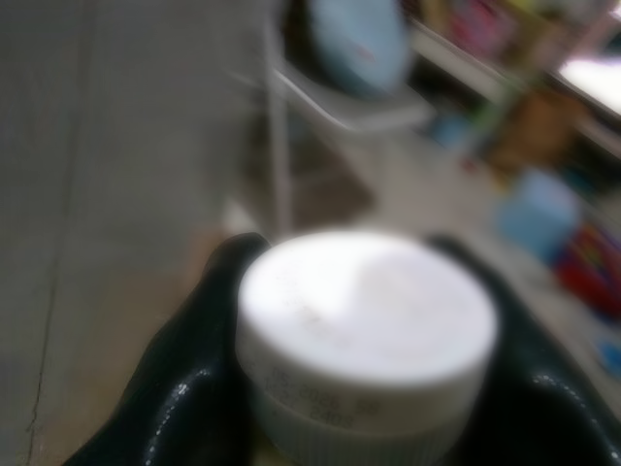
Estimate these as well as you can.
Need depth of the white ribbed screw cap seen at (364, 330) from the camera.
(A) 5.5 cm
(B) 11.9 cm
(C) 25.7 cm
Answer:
A
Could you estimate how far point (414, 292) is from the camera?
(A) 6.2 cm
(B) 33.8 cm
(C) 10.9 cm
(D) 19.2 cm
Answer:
A
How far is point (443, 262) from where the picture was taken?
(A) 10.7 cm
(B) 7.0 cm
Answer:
B
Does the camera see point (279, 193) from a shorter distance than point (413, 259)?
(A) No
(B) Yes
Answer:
A
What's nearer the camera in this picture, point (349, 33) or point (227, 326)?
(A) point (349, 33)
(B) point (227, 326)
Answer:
B
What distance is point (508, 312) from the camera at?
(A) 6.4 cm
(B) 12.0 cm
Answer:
A
